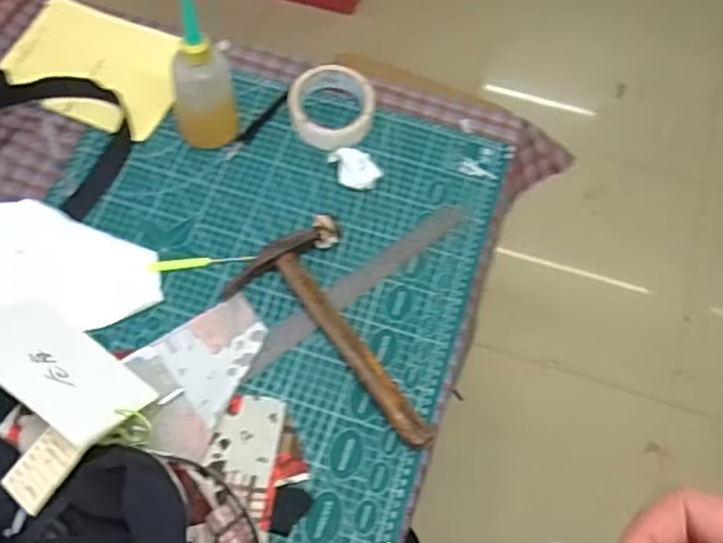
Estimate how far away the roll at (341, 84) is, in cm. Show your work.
Endpoints: (287, 104), (376, 104)
Physical size ≈ 9.8 cm
Size in the image = 376 − 287 = 89 px
Focal length ≈ 690 px
Distance = focal length × physical size ÷ size in the image = 690 × 9.8 ÷ 89 = 76.0 cm
